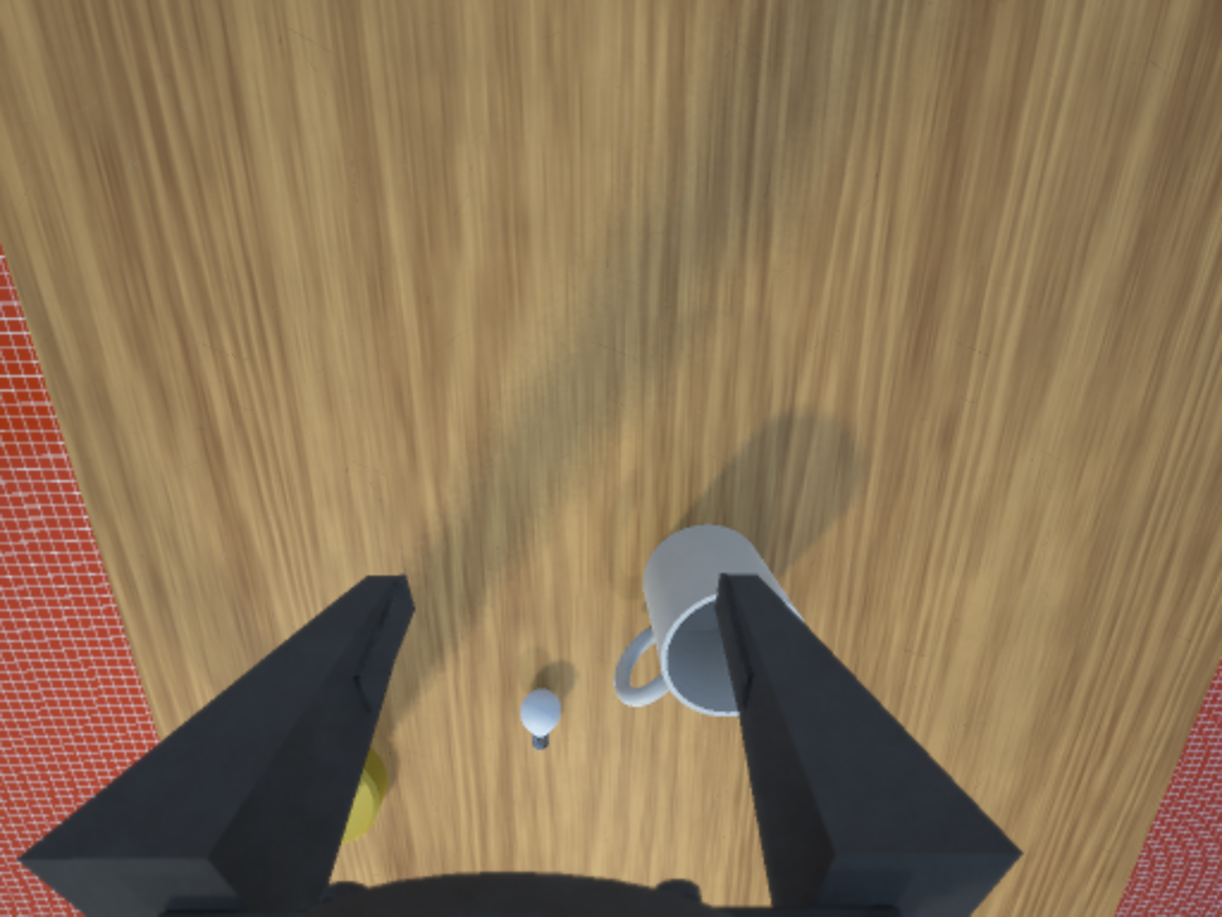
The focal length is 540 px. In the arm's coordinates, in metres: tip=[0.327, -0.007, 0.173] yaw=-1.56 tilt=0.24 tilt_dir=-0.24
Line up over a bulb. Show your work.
Bulb: pixel (540, 715)
Spot straight below the gripper: (570, 402)
Gap right in the picture ≈ -0.024 m
Gap up in the picture ≈ -0.199 m
Picture right, in the arm's axes = (cos(yaw), sin(yaw)) = (cos(-1.56), sin(-1.56)) = (0.011, -1.000)
Picture up, in the arm's axes = (-sin(yaw), cos(yaw)) = (1.000, 0.011)
Move = gap right × picture right + gap up × picture up = -0.024 × (0.011, -1.000) + (-0.199) × (1.000, 0.011) = (-0.199, 0.022) m
Goal = tip + move = (0.327, -0.007) + (-0.199, 0.022) = (0.128, 0.015) m
Distance to move = √((-0.199)² + 0.022²) = 0.200 m
Lined up before moving (within 0.02 m)? 0.200 ≥ 0.02, so no
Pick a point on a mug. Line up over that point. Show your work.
Mug: pixel (695, 643)
Spot straight below the gripper: (570, 402)
Gap right in the picture ≈ 0.076 m
Gap up in the picture ≈ -0.155 m
Picture right, in the arm's axes = (cos(yaw), sin(yaw)) = (cos(-1.56), sin(-1.56)) = (0.011, -1.000)
Picture up, in the arm's axes = (-sin(yaw), cos(yaw)) = (1.000, 0.011)
Move = gap right × picture right + gap up × picture up = 0.076 × (0.011, -1.000) + (-0.155) × (1.000, 0.011) = (-0.154, -0.078) m
Goal = tip + move = (0.327, -0.007) + (-0.154, -0.078) = (0.173, -0.085) m
Distance to move = √((-0.154)² + (-0.078)²) = 0.173 m
Lined up before moving (within 0.02 m)? 0.173 ≥ 0.02, so no
